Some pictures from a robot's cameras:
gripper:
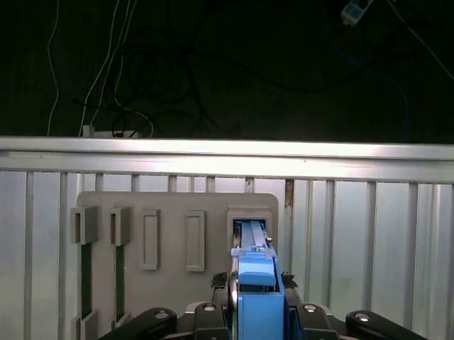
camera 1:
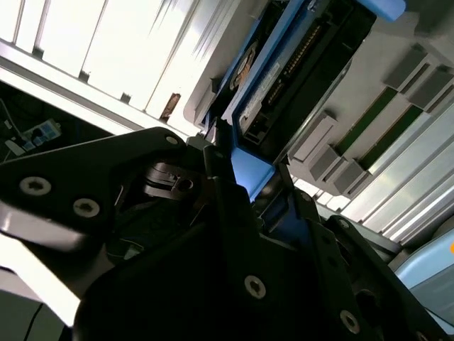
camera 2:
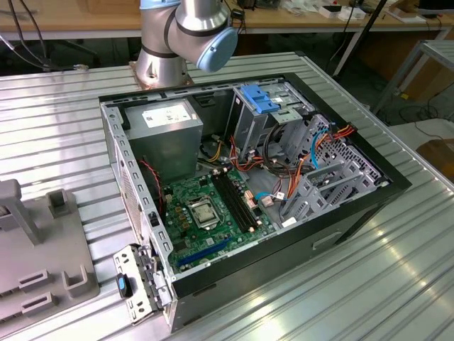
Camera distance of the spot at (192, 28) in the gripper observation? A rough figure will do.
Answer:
113 centimeters.
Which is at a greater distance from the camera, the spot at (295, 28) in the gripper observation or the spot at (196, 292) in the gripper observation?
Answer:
The spot at (295, 28) in the gripper observation.
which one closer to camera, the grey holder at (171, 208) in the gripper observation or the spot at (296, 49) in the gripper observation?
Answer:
The grey holder at (171, 208) in the gripper observation.
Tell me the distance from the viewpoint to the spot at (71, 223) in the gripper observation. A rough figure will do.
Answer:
27 centimeters.
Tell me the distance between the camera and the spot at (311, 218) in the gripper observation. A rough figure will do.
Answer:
28 centimeters.
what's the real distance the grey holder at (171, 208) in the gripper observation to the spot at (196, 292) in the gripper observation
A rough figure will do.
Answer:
9 centimeters.
